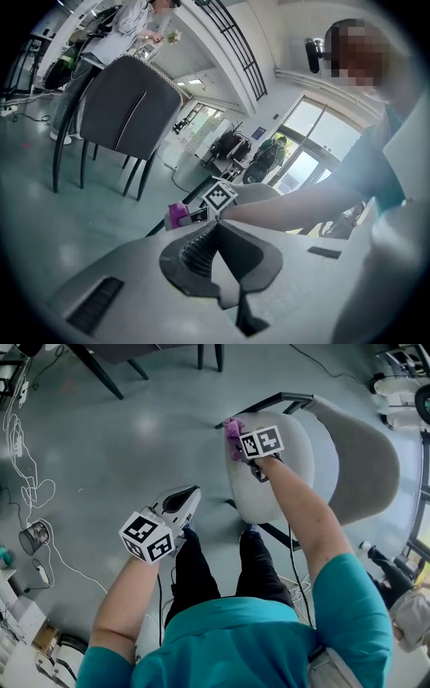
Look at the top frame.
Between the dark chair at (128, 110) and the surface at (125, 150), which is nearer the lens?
dark chair at (128, 110)
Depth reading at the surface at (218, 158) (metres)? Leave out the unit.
3.11
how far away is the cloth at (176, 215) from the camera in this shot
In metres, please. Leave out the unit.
0.29
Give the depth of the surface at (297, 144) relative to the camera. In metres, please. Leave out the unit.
2.58
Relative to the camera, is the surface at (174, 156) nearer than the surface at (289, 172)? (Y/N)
Y
